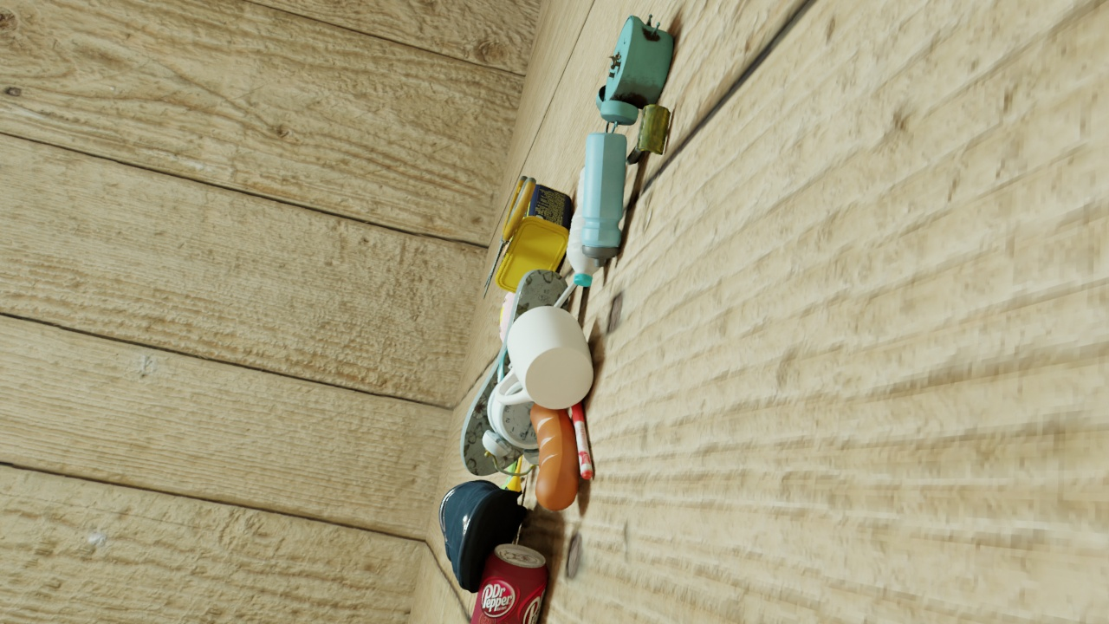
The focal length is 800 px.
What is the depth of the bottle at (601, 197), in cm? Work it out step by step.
Opposite edges: (606, 133), (600, 261)
Actual span: about 12.7 cm
Apparent span = sqrt((606 - 600)^2 + (261 - 133)^2) = 128 px
Distance = focal length * actual span / apparent span = 800 * 12.7 / 128 = 79.4 cm
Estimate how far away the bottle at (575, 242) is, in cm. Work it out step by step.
Opposite edges: (582, 168), (601, 267)
Actual span: about 10.7 cm
Apparent span = sqrt((601 - 582)^2 + (267 - 168)^2) = 101 px
Distance = focal length * actual span / apparent span = 800 * 10.7 / 101 = 84.8 cm
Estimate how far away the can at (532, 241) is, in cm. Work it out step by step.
Opposite edges: (532, 179), (508, 291)
Actual span: about 16.9 cm
Apparent span = sqrt((532 - 508)^2 + (291 - 179)^2) = 115 px
Distance = focal length * actual span / apparent span = 800 * 16.9 / 115 = 117.6 cm
